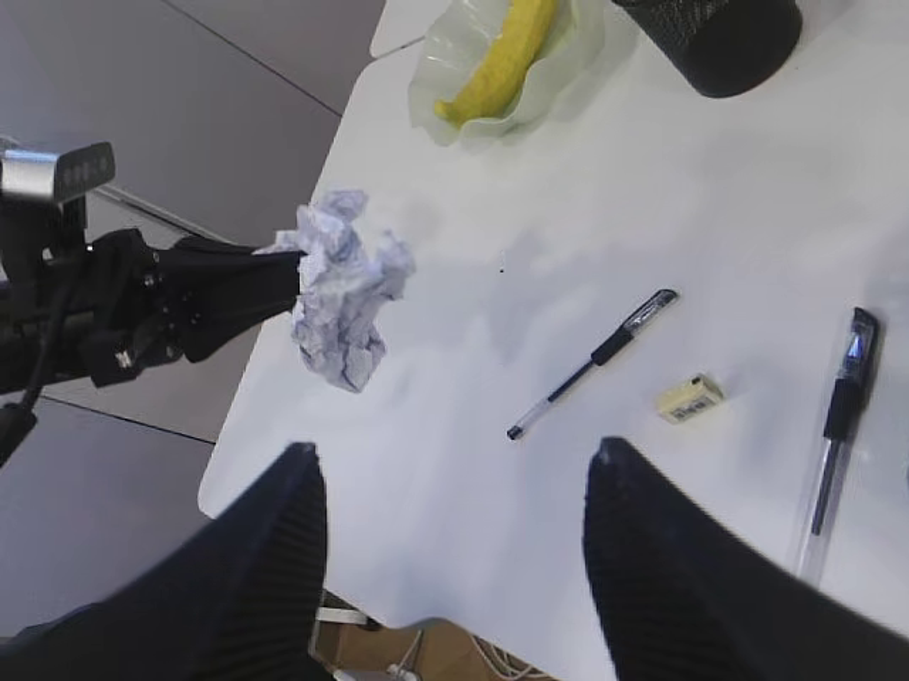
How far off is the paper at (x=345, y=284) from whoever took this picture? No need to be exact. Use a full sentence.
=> Judging by eye, the paper is 0.36 meters from the camera.
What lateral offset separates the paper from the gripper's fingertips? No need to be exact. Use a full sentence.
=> Lining my fingers up with the paper takes a sideways move of 0.05 meters to the left.
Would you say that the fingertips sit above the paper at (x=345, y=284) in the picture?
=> No.
